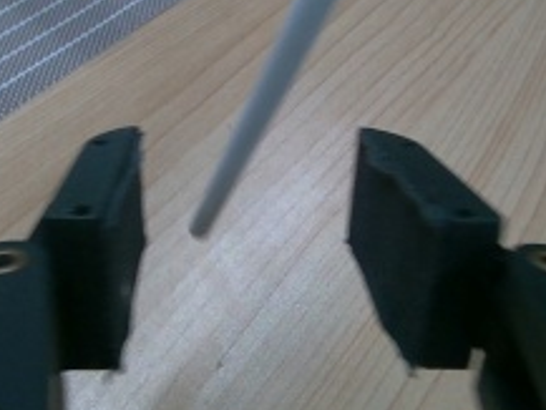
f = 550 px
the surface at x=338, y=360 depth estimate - 15.2 centimeters.
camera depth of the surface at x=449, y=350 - 8.4 centimeters.
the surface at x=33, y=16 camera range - 21.6 centimeters.
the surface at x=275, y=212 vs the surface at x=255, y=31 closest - The surface at x=275, y=212.
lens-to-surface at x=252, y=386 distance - 14.5 centimeters.
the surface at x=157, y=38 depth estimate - 21.6 centimeters.
